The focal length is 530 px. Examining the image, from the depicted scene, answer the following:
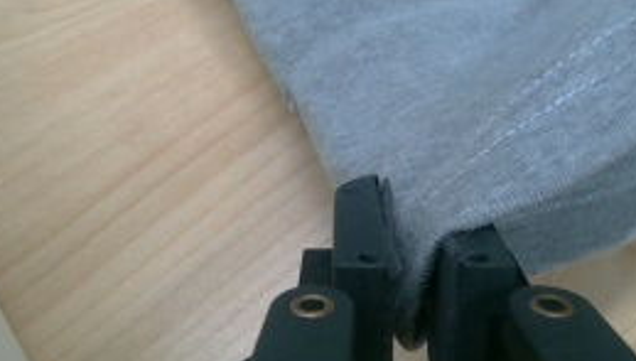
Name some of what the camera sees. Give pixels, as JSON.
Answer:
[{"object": "grey cloth", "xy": [566, 57]}]

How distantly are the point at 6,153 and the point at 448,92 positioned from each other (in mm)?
158

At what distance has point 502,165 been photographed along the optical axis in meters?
0.097

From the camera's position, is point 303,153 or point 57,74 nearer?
point 303,153

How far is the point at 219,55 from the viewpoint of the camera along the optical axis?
209 mm

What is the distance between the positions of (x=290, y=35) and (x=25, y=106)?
0.107 metres

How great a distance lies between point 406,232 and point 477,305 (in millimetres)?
22

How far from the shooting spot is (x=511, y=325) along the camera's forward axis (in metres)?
0.069

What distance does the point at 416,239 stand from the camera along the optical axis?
93 millimetres

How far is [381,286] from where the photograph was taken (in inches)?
3.08

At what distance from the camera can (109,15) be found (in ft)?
0.743

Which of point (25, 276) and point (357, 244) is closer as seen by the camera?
point (357, 244)

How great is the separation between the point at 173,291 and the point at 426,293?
100mm

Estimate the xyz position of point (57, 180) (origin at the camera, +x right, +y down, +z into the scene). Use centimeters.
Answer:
(-9.0, 0.0, 19.0)

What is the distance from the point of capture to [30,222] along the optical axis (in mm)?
184

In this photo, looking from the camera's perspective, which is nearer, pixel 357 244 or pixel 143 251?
pixel 357 244

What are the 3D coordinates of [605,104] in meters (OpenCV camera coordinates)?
(0.057, -0.015, 0.102)

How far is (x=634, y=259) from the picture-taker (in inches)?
5.99
